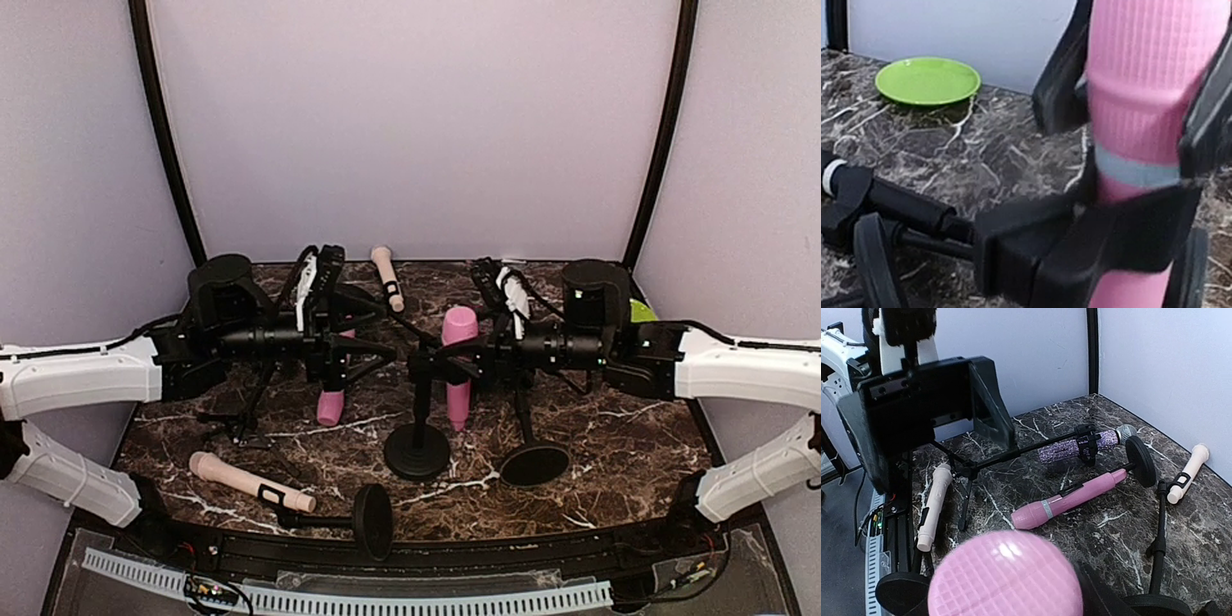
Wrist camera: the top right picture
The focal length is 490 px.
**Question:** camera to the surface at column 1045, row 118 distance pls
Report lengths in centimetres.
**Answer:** 14.9 cm

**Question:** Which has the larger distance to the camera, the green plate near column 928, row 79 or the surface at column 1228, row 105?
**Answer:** the green plate near column 928, row 79

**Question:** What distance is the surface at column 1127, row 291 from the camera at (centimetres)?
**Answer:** 18.6 cm

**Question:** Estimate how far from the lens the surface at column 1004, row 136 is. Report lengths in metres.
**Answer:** 0.616 m

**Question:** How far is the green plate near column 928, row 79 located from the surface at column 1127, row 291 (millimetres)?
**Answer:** 580 mm

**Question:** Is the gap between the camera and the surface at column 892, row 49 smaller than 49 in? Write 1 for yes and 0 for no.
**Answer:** 1

